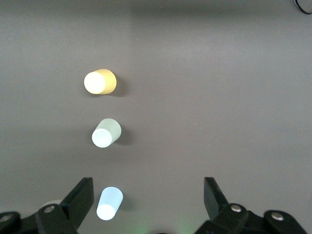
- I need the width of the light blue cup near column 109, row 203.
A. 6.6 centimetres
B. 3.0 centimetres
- A
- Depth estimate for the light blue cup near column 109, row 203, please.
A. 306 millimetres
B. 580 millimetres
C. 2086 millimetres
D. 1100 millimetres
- B
